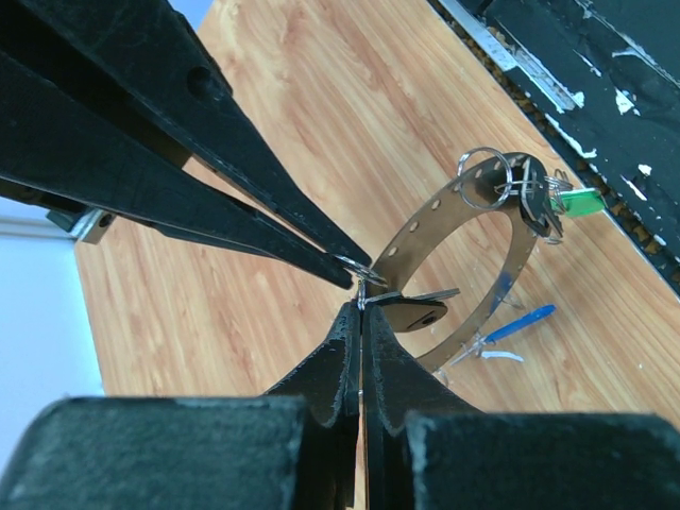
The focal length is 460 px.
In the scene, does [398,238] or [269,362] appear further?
[269,362]

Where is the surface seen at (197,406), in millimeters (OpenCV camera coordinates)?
(-11, 11, 35)

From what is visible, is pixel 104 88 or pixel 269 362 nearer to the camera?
pixel 104 88

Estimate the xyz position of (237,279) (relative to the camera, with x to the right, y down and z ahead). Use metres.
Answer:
(-0.113, 0.028, 0.518)

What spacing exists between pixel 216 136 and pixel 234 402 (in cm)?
9.9

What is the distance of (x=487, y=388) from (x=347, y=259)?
0.697ft

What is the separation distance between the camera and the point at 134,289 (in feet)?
2.240

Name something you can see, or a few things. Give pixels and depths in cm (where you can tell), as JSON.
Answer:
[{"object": "keyring", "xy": [436, 210]}, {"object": "blue-headed key", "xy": [521, 320], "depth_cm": 30.1}, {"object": "green-headed key", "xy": [579, 201]}, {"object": "black-headed key", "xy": [422, 312], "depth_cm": 17.7}, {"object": "black base strip", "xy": [674, 128], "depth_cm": 25.0}]

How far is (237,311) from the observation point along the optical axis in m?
0.514

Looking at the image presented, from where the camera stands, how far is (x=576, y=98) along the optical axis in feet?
0.946

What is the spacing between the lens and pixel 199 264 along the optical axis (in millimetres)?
571

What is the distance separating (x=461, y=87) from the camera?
1.133 ft

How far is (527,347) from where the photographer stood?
11.76 inches

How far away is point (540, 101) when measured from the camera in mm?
305

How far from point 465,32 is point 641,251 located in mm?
212

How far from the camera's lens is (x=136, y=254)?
0.686 meters

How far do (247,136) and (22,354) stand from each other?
0.771m
